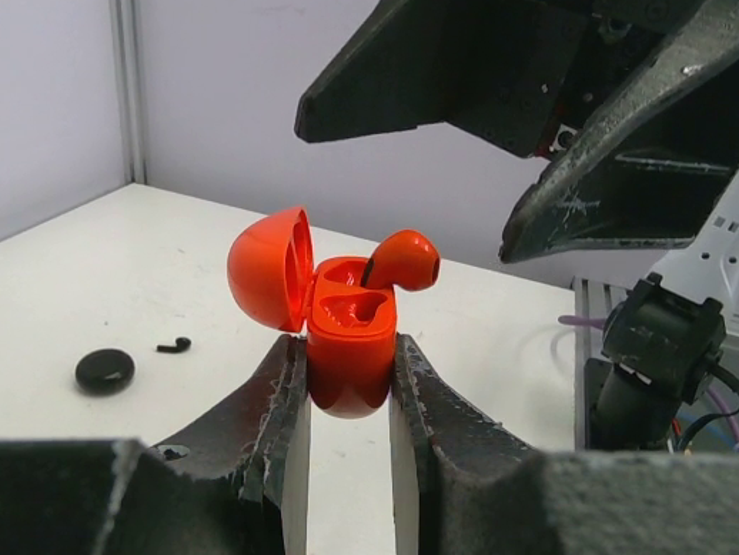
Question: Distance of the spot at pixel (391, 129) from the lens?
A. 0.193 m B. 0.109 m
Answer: A

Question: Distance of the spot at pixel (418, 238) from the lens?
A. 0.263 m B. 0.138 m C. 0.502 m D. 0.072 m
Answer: B

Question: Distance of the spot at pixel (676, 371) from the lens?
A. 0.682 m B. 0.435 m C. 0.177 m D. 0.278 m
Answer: B

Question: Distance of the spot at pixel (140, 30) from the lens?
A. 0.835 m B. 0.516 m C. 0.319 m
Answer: A

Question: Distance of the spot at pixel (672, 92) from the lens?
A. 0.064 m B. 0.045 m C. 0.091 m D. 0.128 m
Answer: D

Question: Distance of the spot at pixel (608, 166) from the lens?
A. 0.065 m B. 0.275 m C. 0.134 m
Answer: C

